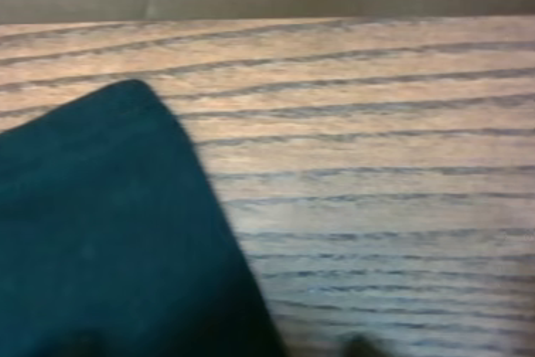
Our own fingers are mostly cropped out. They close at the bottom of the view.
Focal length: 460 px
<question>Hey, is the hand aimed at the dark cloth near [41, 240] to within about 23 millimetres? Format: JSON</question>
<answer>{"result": false}</answer>
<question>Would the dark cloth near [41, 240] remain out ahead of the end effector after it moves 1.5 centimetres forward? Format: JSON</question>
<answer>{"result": true}</answer>
